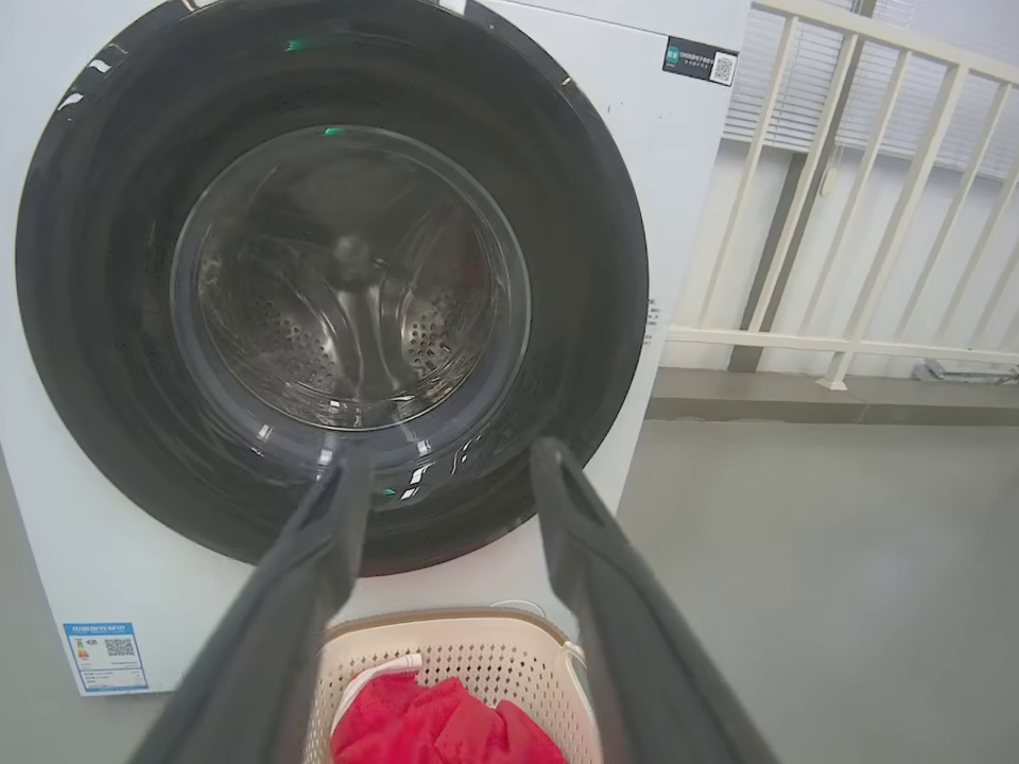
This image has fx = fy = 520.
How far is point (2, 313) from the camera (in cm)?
37.8
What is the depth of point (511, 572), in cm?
57.8
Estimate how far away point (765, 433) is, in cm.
141.6
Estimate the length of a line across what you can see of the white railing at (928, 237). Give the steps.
True size ≈ 87.4 cm
Edge pixels: (898, 356), (975, 55)
Size in pixels = √((975 - 898)² + (356 - 55)²) = 311 px
